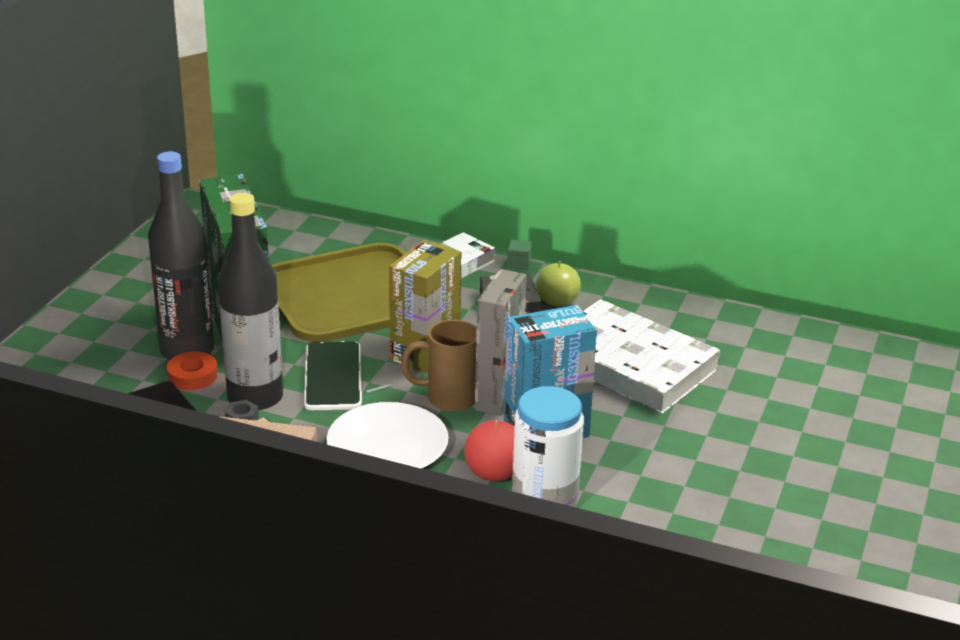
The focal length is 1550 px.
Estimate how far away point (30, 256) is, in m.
2.238
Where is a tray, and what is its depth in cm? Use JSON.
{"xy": [336, 292], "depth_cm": 234.2}
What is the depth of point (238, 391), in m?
2.073
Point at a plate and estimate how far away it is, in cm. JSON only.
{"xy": [391, 433], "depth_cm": 204.1}
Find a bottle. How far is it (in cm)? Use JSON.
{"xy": [179, 268], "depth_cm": 209.9}
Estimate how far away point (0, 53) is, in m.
2.074
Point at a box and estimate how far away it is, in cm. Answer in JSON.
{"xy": [422, 297], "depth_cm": 210.5}
